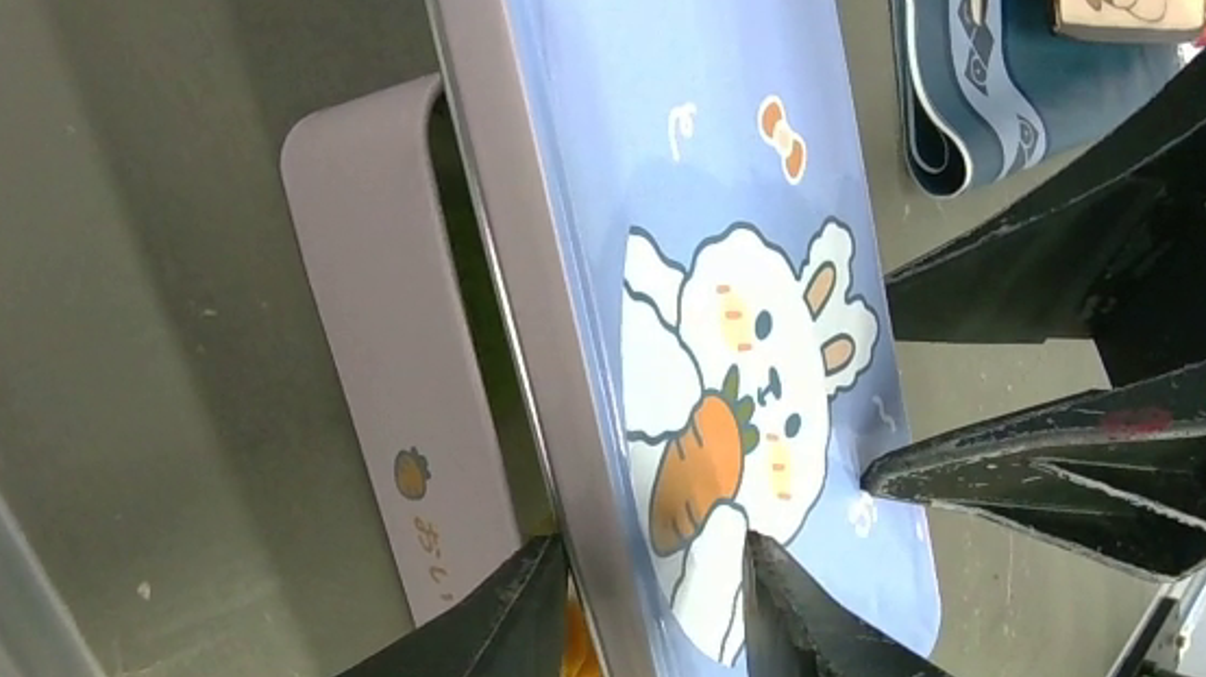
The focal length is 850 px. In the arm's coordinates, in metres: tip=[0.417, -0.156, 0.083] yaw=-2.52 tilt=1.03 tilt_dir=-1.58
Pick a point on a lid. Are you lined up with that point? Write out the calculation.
Lid: at (649, 75)
Spot straight below the gripper: (650, 557)
Offset right in the image ≈ -0.003 m
Offset up in the image ≈ 0.080 m
Image right, in the arm's axes = (cos(yaw), sin(yaw)) = (cos(-2.52), sin(-2.52)) = (-0.813, -0.582)
Image up, in the arm's axes = (-sin(yaw), cos(yaw)) = (0.582, -0.813)
Move = offset right * image right + offset up * image up = -0.003 * (-0.813, -0.582) + 0.080 * (0.582, -0.813) = (0.049, -0.063) m
Target = tip + move = (0.417, -0.156) + (0.049, -0.063) = (0.466, -0.219) m
Length of the move = sqrt(0.049^2 + (-0.063)^2) = 0.080 m
Lined up (within 0.02 m)? 0.080 >= 0.02, so no
